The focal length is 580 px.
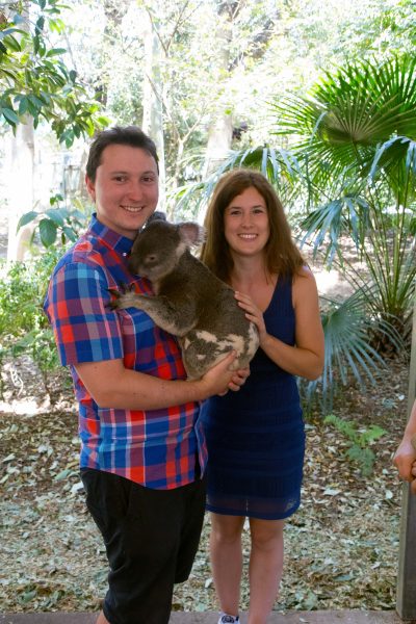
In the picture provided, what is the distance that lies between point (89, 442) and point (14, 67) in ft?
5.73

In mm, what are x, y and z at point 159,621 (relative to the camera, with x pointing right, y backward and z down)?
(-137, -1642, 879)

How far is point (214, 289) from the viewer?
1.91m

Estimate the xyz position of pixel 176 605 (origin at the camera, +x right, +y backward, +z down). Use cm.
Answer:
(-14, -257, 131)

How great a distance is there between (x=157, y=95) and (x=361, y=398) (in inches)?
230

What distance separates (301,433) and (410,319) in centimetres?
321

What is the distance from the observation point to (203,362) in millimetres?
1812

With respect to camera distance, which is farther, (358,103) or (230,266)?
(358,103)

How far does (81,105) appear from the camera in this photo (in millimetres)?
2600

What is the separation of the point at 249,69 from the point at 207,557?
8877 mm

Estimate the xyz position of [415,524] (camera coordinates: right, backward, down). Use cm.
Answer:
(78, -218, 80)

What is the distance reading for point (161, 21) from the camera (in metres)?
8.73

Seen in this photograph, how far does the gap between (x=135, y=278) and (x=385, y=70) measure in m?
2.75

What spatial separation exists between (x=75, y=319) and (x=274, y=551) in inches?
45.9

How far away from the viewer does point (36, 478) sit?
3.77 m

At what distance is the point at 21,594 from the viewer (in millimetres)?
2617

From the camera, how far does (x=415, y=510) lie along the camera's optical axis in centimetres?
216

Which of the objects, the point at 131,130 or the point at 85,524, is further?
the point at 85,524

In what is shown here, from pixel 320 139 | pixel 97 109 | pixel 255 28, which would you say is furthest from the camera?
pixel 255 28

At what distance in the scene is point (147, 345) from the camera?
5.37 ft

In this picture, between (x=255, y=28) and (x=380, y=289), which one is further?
(x=255, y=28)

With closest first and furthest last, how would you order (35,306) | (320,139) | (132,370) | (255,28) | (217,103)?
(132,370) < (320,139) < (35,306) < (217,103) < (255,28)

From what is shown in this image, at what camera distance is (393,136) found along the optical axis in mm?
3873
